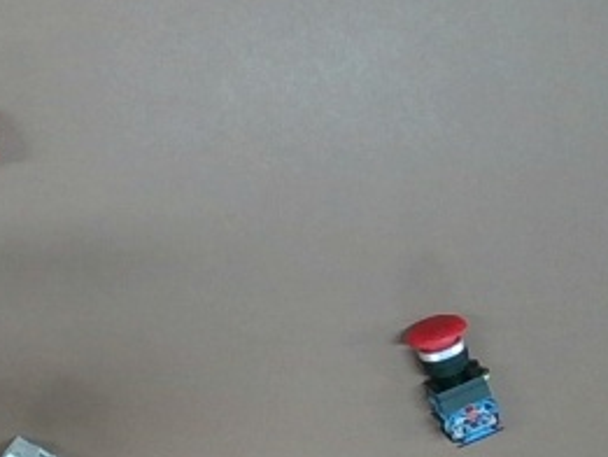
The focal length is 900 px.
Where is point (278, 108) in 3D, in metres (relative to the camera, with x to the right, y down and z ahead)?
(-0.018, -0.074, 0.572)

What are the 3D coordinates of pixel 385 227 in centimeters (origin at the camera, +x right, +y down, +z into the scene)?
(4.9, 0.0, 59.0)

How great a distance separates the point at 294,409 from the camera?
1.945ft

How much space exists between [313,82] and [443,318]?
0.17m

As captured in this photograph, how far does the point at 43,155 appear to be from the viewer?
55.2cm

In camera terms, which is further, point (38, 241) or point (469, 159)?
point (469, 159)

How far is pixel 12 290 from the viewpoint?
557 mm

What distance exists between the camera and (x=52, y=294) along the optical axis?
56.1 centimetres

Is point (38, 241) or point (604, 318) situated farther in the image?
point (604, 318)

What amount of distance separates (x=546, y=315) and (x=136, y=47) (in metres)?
0.31

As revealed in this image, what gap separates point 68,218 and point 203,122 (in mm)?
104

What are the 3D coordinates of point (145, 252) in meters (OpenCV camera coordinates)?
(-0.101, 0.016, 0.568)

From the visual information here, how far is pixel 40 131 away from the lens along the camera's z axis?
0.55 m

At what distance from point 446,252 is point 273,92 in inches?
5.92

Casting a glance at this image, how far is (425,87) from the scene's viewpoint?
58.5 centimetres

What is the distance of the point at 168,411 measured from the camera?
0.58 metres

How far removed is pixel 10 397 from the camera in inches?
22.15

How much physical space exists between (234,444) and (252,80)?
0.770 ft

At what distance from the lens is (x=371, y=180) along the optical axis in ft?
1.92

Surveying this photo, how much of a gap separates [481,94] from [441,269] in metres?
0.11
